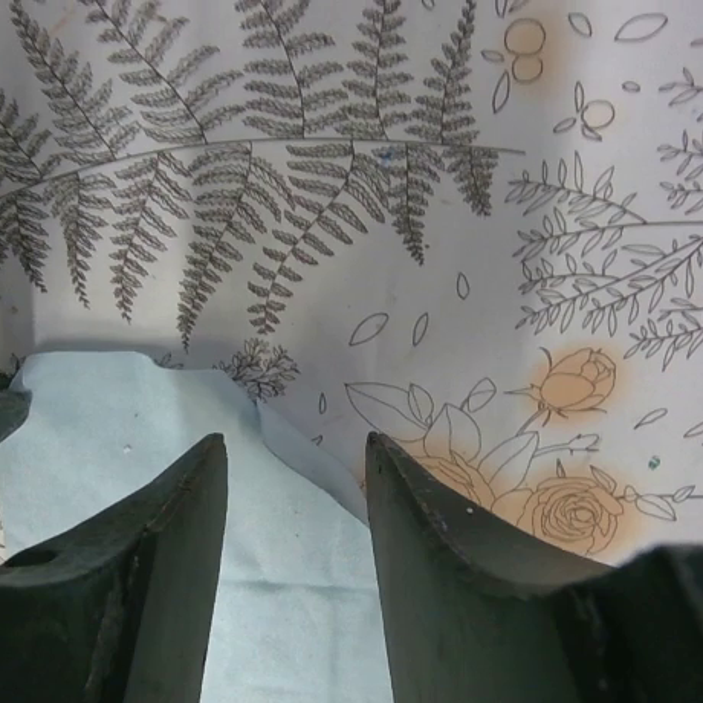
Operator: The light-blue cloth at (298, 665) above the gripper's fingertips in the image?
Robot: No
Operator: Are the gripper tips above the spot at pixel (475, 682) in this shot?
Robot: Yes
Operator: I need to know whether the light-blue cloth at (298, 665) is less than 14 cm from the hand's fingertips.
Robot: Yes
